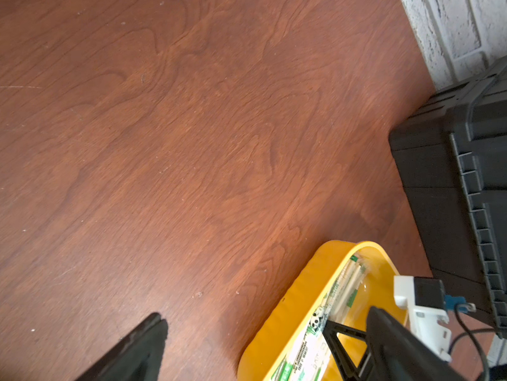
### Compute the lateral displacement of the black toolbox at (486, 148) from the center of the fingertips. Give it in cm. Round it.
26 cm to the right

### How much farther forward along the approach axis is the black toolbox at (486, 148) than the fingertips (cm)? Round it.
roughly 19 cm

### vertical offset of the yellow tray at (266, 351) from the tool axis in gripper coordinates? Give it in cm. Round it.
16 cm down

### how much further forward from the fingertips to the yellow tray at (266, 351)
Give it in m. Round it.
roughly 0.07 m

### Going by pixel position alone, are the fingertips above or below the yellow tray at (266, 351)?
above

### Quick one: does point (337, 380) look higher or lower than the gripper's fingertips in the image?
lower

